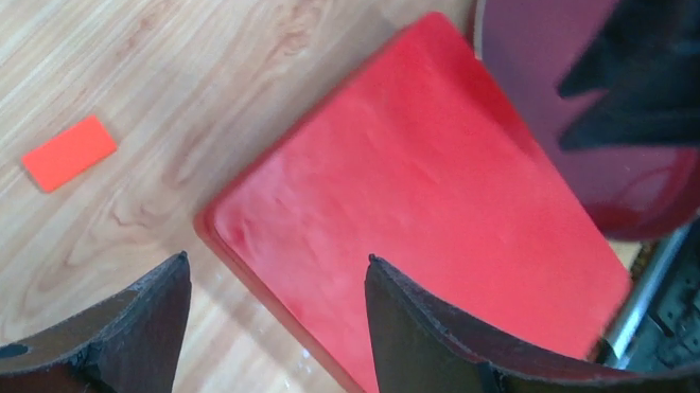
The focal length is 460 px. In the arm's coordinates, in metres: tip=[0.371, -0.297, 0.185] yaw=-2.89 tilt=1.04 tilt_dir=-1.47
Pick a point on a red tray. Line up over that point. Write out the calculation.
Red tray: pixel (409, 175)
Where the gripper would land: (224, 266)
Error right in the picture ≈ 0.110 m
Error up in the picture ≈ 0.057 m
Picture right, in the arm's axes = (cos(yaw), sin(yaw)) = (cos(-2.89), sin(-2.89)) = (-0.969, -0.249)
Picture up, in the arm's axes = (-sin(yaw), cos(yaw)) = (0.249, -0.969)
Move = error right · picture right + error up · picture up = 0.110 · (-0.969, -0.249) + 0.057 · (0.249, -0.969) = (-0.092, -0.083) m
Target = tip + move = (0.371, -0.297) + (-0.092, -0.083) = (0.279, -0.380) m
Distance to move = √((-0.092)² + (-0.083)²) = 0.124 m
Lined up before the move (within 0.02 m)? 0.124 ≥ 0.02, so no
